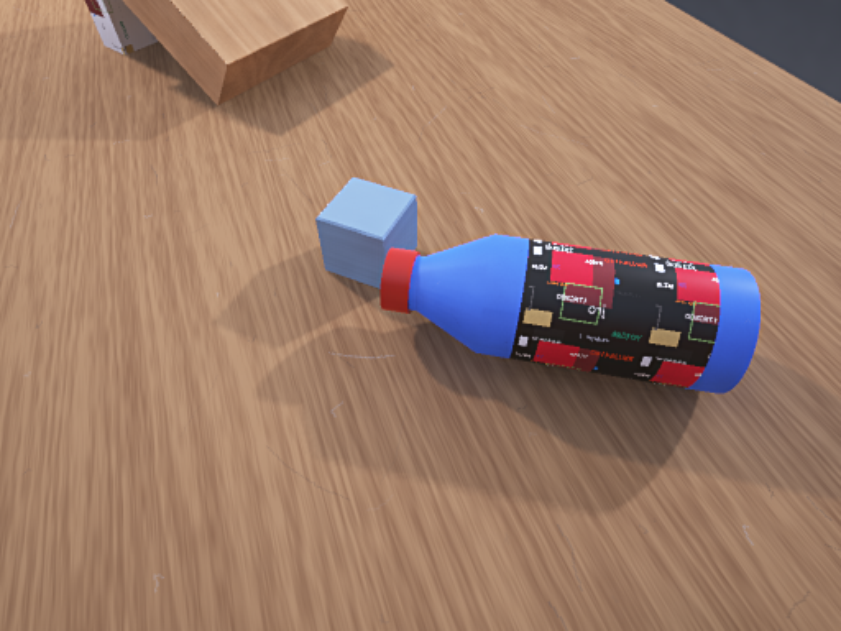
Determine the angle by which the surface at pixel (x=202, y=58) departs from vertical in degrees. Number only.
0
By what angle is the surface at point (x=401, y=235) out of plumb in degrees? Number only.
0
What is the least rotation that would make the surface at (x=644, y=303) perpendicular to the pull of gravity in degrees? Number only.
30
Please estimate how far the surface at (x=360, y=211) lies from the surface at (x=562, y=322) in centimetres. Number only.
12
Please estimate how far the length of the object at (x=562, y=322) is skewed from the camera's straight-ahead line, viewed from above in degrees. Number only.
78
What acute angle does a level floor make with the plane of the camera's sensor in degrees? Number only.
40
